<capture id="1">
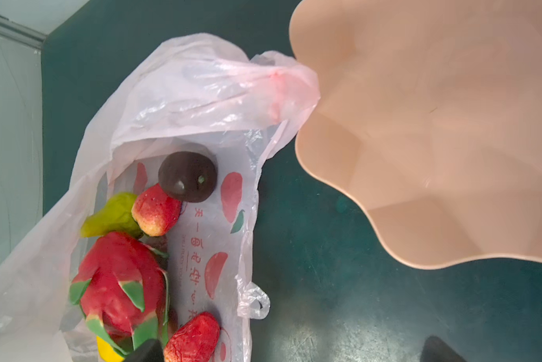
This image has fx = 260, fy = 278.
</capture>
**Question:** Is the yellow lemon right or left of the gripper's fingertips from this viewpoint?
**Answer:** left

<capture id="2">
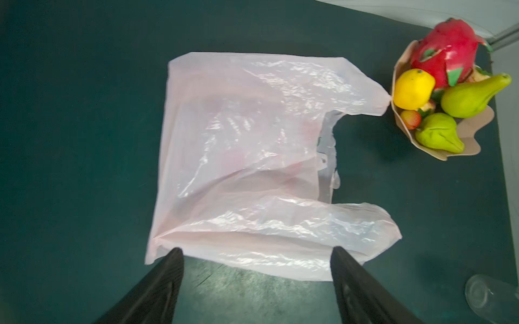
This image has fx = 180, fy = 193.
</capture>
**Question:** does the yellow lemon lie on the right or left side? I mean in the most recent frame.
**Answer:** right

